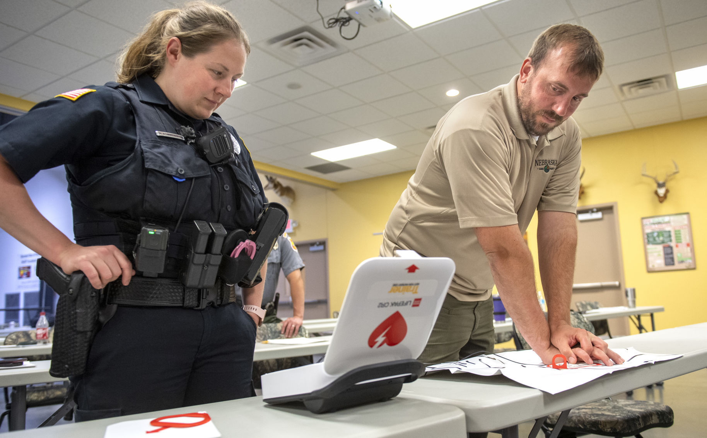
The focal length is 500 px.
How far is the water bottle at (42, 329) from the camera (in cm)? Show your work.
Edge pixels: (42, 311), (42, 343)
Actual span ≈ 18.8 cm
Span in pixels = 343 - 311 = 32 px
Distance = focal length · actual span / span in pixels = 500 · 18.8 / 32 = 293.8 cm
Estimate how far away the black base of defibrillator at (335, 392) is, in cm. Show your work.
Edge pixels: (264, 379), (424, 371)
Actual span ≈ 21.6 cm
Span in pixels = √((424 - 264)² + (379 - 371)²) = 160 px
Distance = focal length · actual span / span in pixels = 500 · 21.6 / 160 = 67.5 cm
